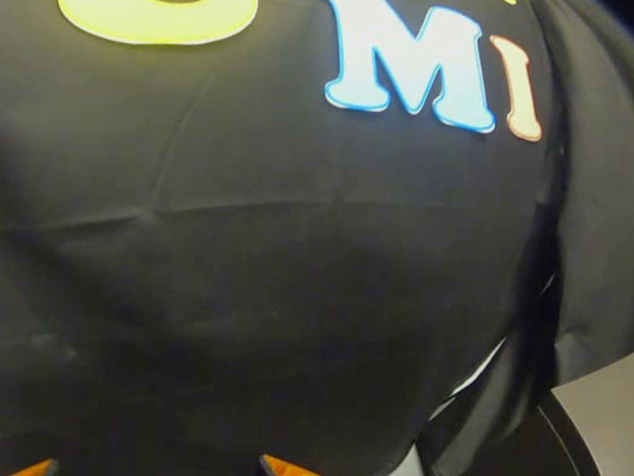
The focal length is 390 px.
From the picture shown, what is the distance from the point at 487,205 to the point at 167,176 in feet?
2.305

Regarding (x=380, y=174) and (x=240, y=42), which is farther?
(x=380, y=174)

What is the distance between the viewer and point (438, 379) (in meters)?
0.941

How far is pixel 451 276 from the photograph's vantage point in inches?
34.36

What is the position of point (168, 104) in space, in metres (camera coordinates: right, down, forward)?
(-0.190, -0.226, 0.507)

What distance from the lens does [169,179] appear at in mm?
539

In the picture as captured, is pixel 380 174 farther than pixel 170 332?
Yes

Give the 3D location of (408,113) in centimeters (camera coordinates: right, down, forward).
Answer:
(19.2, -27.0, 70.4)

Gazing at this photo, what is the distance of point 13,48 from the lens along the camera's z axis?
353 mm

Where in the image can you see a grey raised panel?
[629, 426]

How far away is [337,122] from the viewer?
2.124 feet

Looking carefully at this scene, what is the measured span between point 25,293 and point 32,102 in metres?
0.324

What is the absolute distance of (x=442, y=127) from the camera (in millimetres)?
745

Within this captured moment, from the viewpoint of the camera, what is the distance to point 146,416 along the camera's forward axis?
0.568 meters

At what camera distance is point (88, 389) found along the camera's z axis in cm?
50.8

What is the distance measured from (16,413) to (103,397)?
0.158m

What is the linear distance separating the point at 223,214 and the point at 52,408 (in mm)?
467

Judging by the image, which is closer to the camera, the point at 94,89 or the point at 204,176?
the point at 94,89
